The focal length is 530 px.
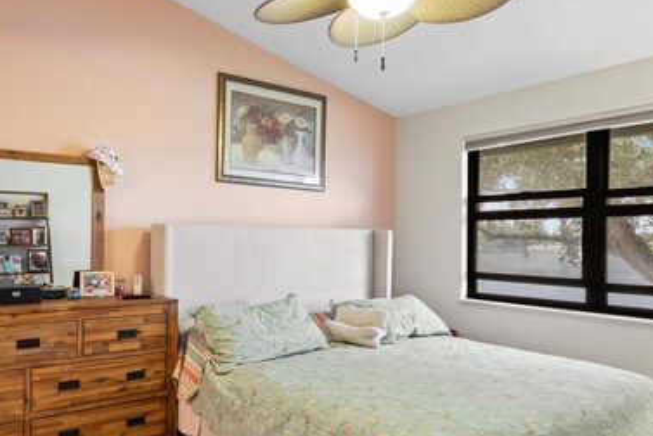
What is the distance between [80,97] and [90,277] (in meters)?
1.14

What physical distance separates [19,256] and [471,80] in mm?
3355

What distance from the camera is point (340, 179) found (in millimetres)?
4600

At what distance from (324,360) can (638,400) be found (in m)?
1.47

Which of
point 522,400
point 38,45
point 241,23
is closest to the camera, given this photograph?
point 522,400

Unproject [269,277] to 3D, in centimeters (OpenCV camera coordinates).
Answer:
(-43, 44, 384)

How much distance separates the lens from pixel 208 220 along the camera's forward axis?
3732 millimetres

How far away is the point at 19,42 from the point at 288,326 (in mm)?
2354

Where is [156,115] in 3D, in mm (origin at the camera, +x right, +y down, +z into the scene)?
(-1170, -707, 3467)

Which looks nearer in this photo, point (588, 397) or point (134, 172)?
point (588, 397)

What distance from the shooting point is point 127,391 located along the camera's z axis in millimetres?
2877

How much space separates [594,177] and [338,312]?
1978mm

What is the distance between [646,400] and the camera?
275 cm

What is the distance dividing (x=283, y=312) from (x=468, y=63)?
2.16 m

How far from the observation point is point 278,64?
4.14 m

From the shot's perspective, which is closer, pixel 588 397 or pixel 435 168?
pixel 588 397

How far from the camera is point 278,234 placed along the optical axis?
12.8 ft

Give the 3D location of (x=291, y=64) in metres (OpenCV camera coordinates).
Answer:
(-0.30, -1.23, 4.21)

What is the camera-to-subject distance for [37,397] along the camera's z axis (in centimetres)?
254

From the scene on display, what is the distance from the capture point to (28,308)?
2517mm

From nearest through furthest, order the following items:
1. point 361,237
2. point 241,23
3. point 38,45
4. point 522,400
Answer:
point 522,400
point 38,45
point 241,23
point 361,237

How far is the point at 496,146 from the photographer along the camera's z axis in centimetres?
436
